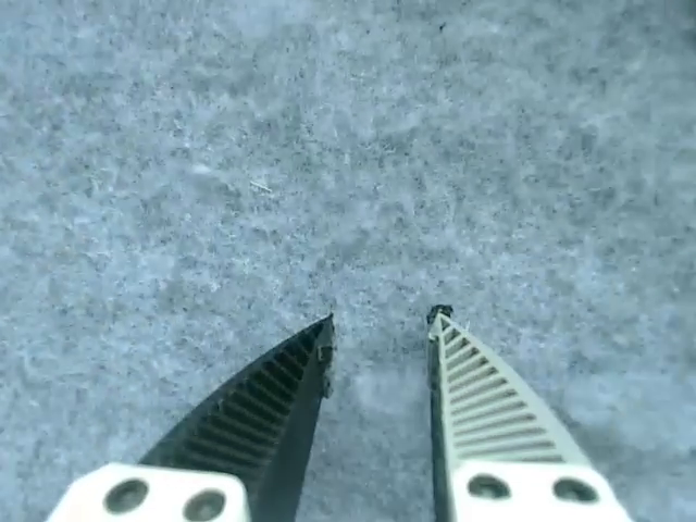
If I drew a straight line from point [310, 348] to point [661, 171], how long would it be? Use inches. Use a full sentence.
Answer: The real-world distance between point [310, 348] and point [661, 171] is approximately 3.9 in.
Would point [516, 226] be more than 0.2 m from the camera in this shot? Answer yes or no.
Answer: no
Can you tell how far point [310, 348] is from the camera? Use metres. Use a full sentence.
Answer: From where the picture was taken, point [310, 348] is about 0.124 m away.
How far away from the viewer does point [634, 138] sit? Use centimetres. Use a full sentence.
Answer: The distance from the camera to point [634, 138] is 12.4 cm.
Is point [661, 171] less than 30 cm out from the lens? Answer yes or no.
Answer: yes
